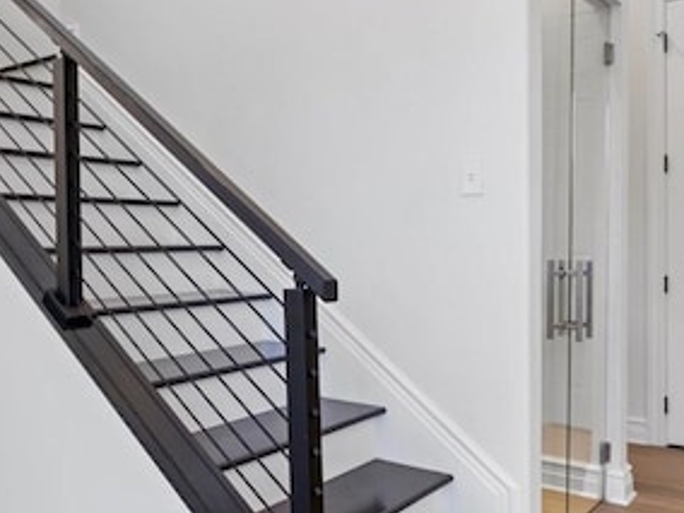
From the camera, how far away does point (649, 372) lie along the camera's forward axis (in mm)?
4630

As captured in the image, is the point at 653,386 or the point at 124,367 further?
the point at 653,386

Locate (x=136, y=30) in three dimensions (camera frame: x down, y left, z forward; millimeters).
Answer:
(-1081, 985, 3742)

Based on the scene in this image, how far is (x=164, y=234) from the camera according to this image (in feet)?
11.1

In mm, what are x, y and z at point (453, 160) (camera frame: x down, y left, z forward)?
(-321, -358, 2742)

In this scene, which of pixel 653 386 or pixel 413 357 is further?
pixel 653 386

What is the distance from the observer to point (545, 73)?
9.30ft

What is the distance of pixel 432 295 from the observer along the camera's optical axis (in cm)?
281

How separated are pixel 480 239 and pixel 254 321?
1.01m

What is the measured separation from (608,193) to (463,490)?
1.53 meters

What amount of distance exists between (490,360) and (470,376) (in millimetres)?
91

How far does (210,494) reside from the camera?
179 centimetres

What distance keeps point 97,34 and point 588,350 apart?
2721mm

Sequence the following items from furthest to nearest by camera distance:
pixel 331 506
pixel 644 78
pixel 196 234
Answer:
pixel 644 78, pixel 196 234, pixel 331 506

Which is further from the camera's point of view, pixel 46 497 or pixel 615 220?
pixel 615 220

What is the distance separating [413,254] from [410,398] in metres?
0.49

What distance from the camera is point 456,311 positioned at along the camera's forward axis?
2765mm

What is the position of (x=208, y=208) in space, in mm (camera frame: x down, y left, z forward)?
(-209, 582, 3449)

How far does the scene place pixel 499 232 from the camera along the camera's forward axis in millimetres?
2655

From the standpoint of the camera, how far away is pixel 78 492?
6.63ft

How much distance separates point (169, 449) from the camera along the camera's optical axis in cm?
185

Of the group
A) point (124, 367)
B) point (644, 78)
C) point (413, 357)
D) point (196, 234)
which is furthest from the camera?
point (644, 78)

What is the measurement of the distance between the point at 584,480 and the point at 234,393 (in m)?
1.67
